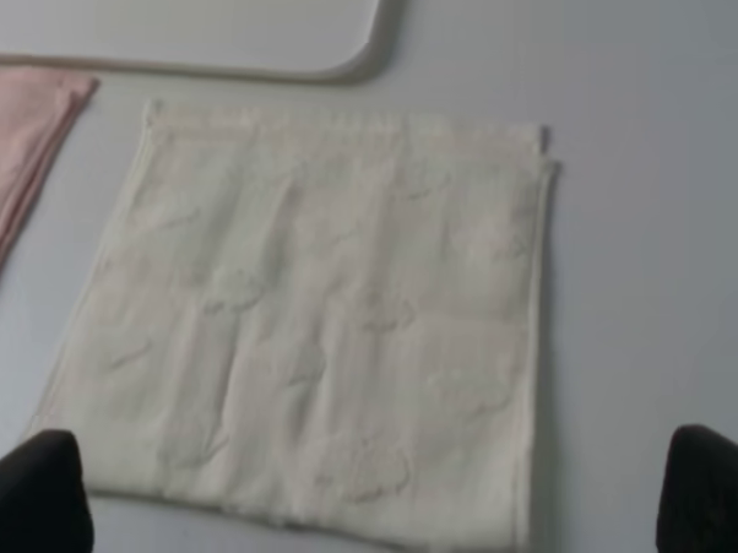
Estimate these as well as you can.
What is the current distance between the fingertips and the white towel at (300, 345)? 24.7 centimeters
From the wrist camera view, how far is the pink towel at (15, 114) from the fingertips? 44.4 centimeters
